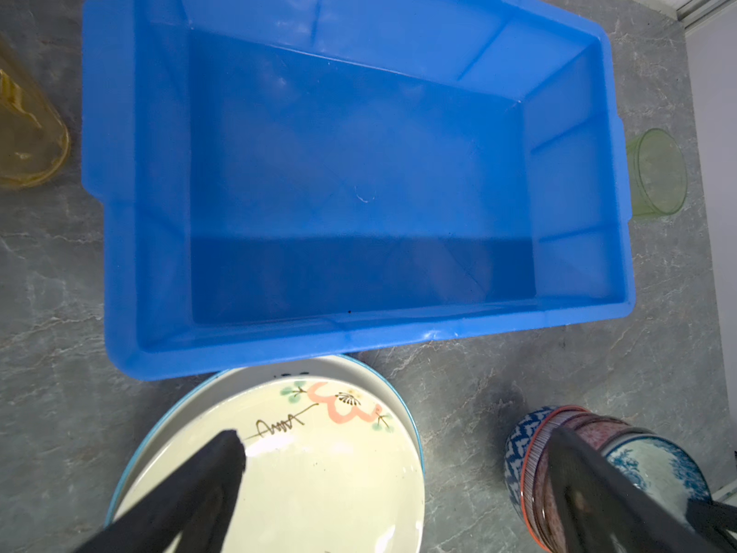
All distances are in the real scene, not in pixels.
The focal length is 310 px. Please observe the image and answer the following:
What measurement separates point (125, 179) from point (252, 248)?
0.106 metres

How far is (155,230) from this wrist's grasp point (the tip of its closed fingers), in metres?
0.159

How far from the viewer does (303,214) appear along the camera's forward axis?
0.264 metres

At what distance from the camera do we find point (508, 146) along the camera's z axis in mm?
337

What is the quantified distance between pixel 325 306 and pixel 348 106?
169 mm

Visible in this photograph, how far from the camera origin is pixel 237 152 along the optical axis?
0.824ft

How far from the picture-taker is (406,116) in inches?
11.77

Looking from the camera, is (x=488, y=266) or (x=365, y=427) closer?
(x=365, y=427)

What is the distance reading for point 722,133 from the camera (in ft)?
1.494

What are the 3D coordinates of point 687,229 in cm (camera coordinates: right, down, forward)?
(49.9, -6.9, 45.1)

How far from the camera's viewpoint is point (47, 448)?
21.3 cm

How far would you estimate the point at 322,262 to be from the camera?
10.52 inches

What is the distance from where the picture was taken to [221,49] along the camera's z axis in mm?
252

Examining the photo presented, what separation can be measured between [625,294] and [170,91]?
36.9cm

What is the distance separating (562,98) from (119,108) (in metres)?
0.358

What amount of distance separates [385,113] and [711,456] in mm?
651

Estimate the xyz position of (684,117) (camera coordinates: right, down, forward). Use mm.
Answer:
(516, -243, 468)

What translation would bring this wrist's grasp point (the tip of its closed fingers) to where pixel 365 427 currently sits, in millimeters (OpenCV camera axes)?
(-7, 57, 144)

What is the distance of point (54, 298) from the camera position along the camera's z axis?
0.714ft

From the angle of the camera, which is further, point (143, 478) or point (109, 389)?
point (109, 389)

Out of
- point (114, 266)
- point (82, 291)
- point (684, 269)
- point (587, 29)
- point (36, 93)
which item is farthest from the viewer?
point (684, 269)

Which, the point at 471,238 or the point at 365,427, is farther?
the point at 471,238

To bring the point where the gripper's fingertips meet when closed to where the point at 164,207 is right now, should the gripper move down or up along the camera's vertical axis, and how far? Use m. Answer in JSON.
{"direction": "up", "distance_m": 0.086}

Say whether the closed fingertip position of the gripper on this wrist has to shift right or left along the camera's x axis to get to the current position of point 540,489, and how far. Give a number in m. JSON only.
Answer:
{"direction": "right", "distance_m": 0.131}

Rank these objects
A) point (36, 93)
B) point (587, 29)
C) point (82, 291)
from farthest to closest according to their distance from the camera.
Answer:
point (587, 29), point (82, 291), point (36, 93)

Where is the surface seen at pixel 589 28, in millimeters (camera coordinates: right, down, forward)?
(194, -203, 256)

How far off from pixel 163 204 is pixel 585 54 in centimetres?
36.3
